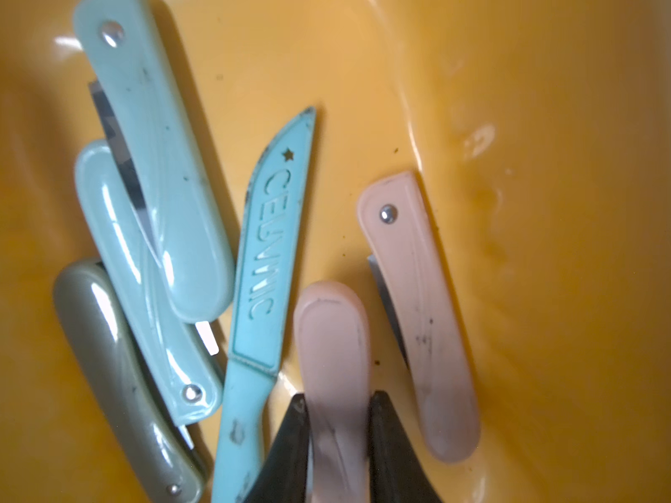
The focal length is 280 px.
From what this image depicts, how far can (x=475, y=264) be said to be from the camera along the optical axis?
9.5cm

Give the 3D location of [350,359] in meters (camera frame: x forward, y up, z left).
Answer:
(0.081, -0.029, -0.004)

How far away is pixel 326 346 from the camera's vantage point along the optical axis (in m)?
0.081

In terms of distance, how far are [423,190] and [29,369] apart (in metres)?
0.140

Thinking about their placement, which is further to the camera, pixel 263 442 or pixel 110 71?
pixel 263 442

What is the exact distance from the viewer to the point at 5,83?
0.293 feet

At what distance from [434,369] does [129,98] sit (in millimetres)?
128

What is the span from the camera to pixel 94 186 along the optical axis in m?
0.090

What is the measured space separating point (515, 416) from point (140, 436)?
13.4 cm

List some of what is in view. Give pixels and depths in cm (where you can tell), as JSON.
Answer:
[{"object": "yellow storage box", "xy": [537, 262]}, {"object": "pink fruit knife", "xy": [331, 330], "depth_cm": 8.1}, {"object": "blue ceramic knife", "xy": [273, 243], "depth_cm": 9.6}]

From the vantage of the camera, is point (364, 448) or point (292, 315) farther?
point (292, 315)

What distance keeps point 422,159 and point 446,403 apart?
80 mm

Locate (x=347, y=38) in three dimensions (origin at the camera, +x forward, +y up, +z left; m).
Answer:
(0.092, 0.065, -0.004)

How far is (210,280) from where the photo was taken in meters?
0.093

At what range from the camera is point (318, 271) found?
0.338ft

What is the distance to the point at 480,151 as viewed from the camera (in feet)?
0.253

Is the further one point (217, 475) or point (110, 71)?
point (217, 475)

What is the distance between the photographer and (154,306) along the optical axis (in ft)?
0.319
